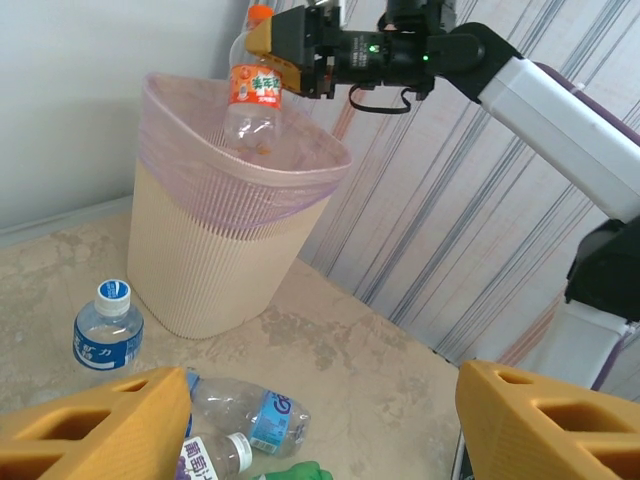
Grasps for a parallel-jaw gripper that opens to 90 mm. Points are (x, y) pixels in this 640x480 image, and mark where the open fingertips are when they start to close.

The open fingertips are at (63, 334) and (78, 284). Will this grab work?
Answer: No

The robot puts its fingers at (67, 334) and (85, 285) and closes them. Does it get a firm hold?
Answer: No

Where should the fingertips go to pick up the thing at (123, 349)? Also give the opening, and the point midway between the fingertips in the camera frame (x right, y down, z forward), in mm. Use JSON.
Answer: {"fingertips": [[70, 312], [147, 311]], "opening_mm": 69, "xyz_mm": [-205, 74, 386]}

